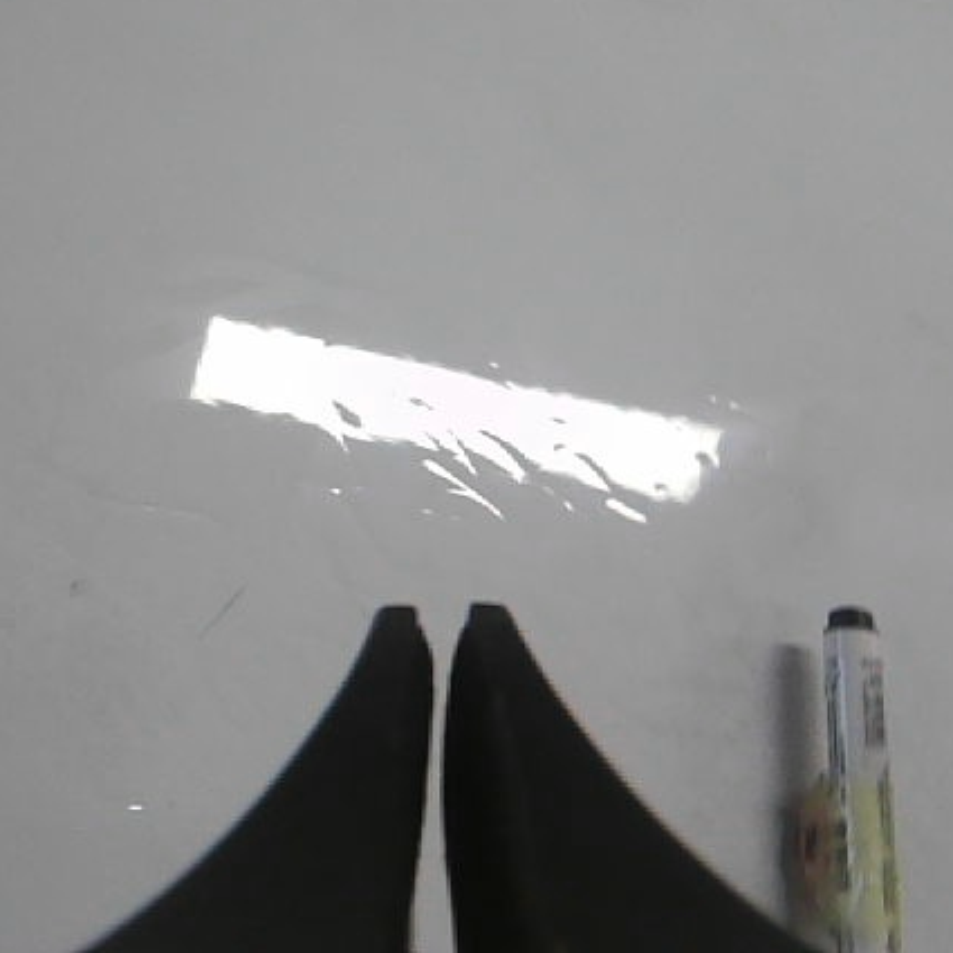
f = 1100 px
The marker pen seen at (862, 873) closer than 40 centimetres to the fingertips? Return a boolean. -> true
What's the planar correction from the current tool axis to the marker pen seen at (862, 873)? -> 11.3 centimetres to the right, 15.8 centimetres down
